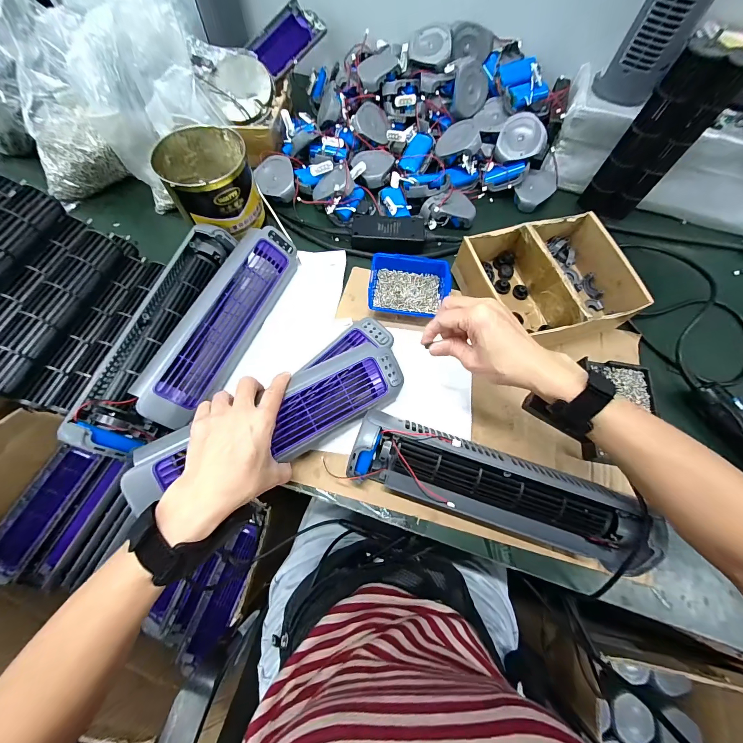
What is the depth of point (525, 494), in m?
0.31
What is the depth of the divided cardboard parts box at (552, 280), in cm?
46.9
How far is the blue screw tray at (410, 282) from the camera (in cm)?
46.9
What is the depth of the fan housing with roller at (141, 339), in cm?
41.2
